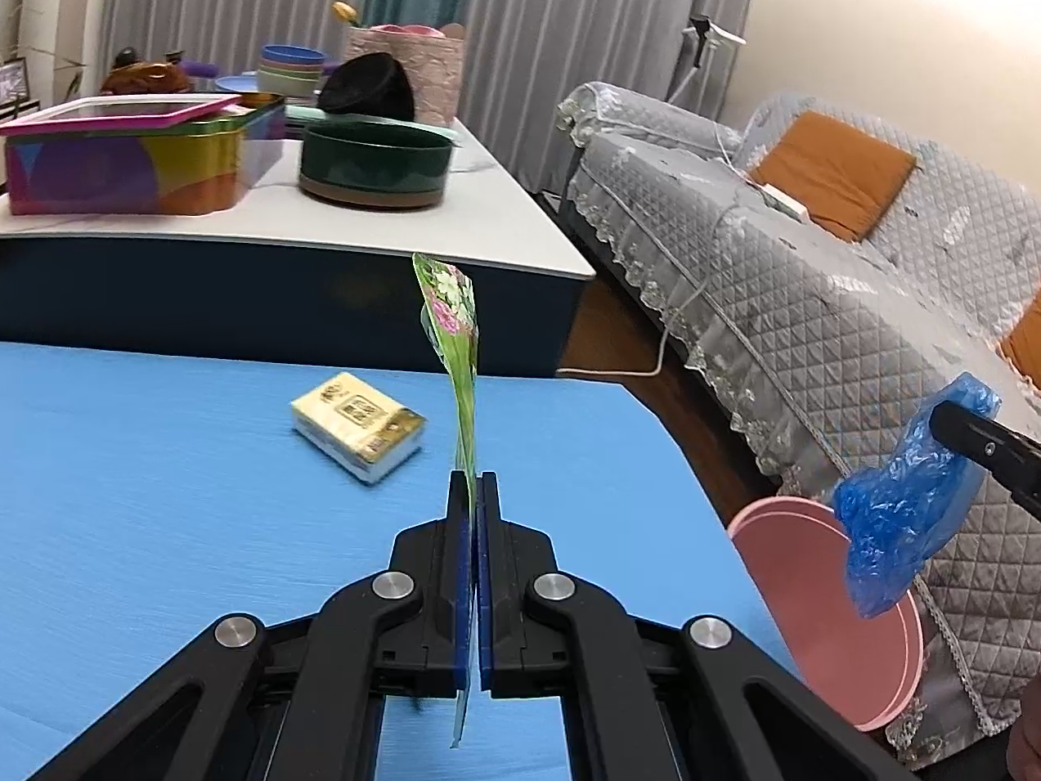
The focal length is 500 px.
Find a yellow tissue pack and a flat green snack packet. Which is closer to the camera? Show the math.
Yellow tissue pack: pixel (361, 424), depth ≈ 29.9 cm
Flat green snack packet: pixel (455, 328), depth ≈ 12.0 cm
Compare the depths: 12.0 < 29.9
Closer to the camera: flat green snack packet
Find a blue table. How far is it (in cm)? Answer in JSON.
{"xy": [65, 482], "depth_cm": 22.8}
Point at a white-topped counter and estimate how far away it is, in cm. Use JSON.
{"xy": [277, 220], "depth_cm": 35.5}
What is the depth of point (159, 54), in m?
1.52
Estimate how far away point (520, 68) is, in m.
1.88
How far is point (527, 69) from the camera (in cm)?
188.6
